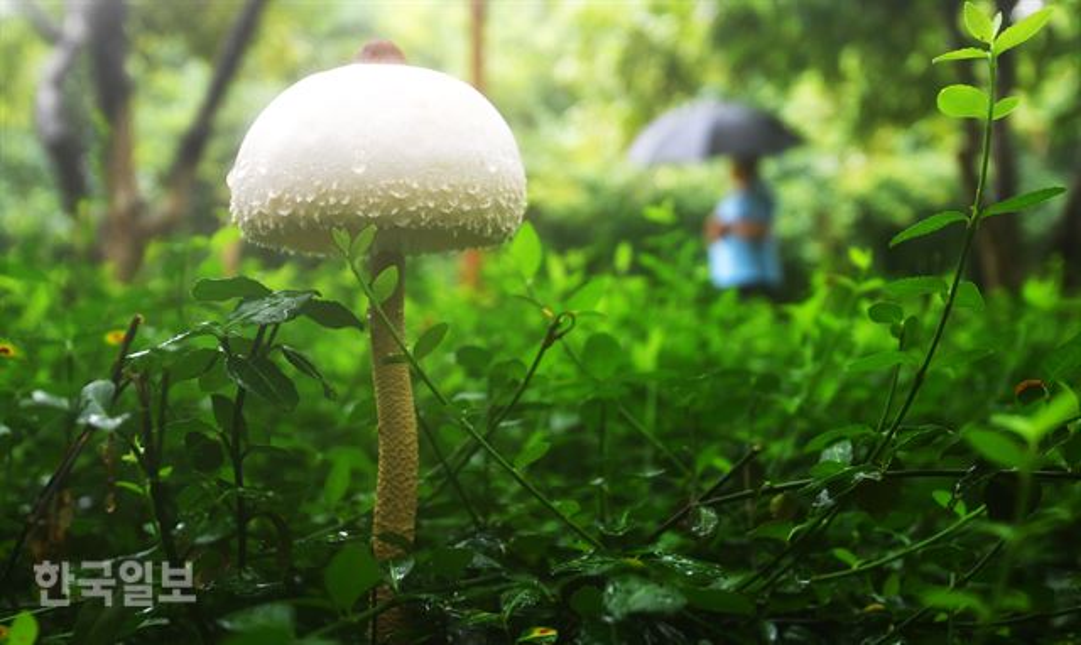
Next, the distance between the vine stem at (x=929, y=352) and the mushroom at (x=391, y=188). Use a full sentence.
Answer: From the vine stem at (x=929, y=352) to the mushroom at (x=391, y=188) it is 18.0cm.
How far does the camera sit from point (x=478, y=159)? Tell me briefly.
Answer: Point (x=478, y=159) appears at a camera distance of 39.4cm.
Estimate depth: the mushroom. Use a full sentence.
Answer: From the viewpoint of this photo, the mushroom is 37.9cm away.
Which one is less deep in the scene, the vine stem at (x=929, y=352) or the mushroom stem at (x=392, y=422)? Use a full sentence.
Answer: Weighing the vine stem at (x=929, y=352) against the mushroom stem at (x=392, y=422) for camera distance, the nearer is the vine stem.
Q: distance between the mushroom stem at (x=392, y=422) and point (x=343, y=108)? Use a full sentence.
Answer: The Euclidean distance from the mushroom stem at (x=392, y=422) to point (x=343, y=108) measures 11.4cm.
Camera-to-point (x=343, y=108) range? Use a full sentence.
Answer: Seen from the camera, point (x=343, y=108) lies at a depth of 38.4cm.
